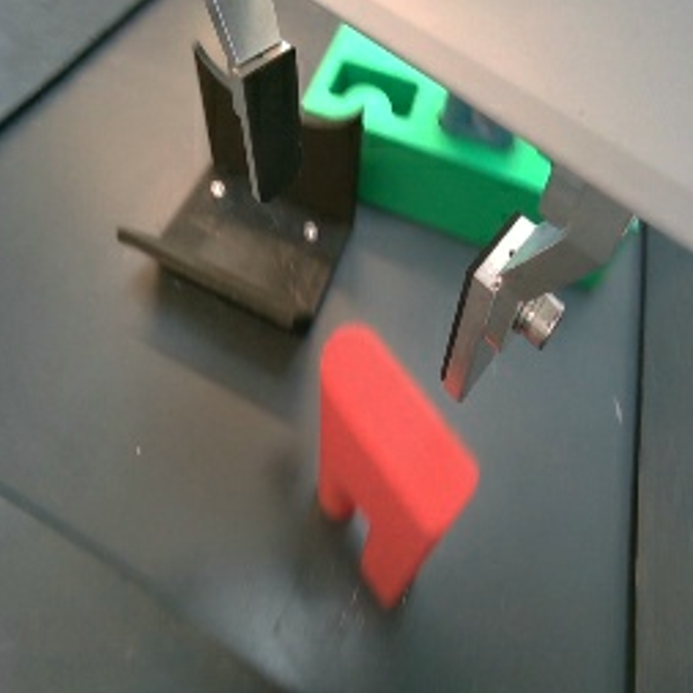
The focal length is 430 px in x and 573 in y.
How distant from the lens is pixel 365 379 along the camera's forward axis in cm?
15.0

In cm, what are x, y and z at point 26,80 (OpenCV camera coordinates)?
(-27.0, -16.8, 35.2)

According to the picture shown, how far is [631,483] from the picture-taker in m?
0.251

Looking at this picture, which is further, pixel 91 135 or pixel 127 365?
pixel 91 135

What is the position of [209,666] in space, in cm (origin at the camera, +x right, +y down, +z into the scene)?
(-5.8, 10.2, 18.0)

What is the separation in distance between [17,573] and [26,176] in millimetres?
245

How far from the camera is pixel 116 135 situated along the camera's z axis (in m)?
0.349

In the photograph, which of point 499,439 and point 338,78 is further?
point 338,78

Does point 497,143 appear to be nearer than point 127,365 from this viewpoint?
No

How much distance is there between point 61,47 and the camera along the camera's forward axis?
37.3cm

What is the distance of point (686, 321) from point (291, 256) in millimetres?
257

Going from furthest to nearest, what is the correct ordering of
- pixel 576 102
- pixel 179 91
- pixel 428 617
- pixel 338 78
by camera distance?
pixel 179 91 → pixel 338 78 → pixel 428 617 → pixel 576 102

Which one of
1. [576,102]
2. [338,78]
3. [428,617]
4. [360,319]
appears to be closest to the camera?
[576,102]

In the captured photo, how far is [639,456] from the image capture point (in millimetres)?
250

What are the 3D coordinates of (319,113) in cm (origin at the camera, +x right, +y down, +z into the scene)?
(-1.9, -12.2, 29.8)

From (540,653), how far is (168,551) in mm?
190

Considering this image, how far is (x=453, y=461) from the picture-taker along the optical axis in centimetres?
13.9

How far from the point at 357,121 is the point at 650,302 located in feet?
0.727

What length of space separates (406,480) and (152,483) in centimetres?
15.9

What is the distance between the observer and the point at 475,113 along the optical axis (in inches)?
11.20

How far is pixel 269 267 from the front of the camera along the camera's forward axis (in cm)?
29.1

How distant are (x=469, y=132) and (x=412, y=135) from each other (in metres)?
0.039

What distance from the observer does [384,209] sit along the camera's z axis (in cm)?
33.1
